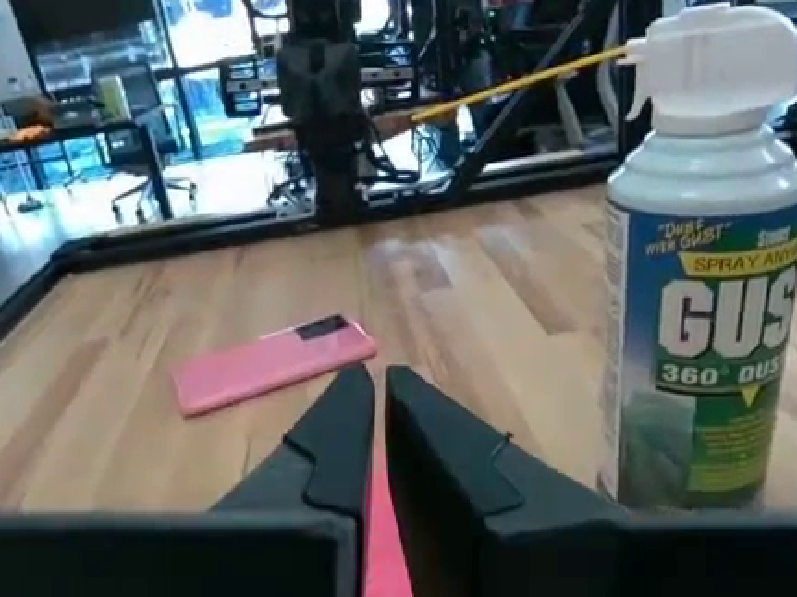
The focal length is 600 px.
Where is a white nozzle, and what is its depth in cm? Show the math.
Pixel: (718, 58)
Endpoints: (714, 4), (714, 134)
Span in the image = 134 − 4 = 130 px
Physical span ≈ 4.1 cm
Distance = focal length × physical span ÷ span in the image = 600 × 4.1 ÷ 130 = 18.9 cm
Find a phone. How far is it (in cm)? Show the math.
Pixel: (304, 352)
Endpoints: (176, 392), (365, 332)
Span in the image = √((365 − 176)² + (392 − 332)²) = 198 px
Physical span ≈ 15.2 cm
Distance = focal length × physical span ÷ span in the image = 600 × 15.2 ÷ 198 = 46.1 cm
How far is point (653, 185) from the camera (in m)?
0.209
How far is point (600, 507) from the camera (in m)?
0.059
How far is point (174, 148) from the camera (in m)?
4.072
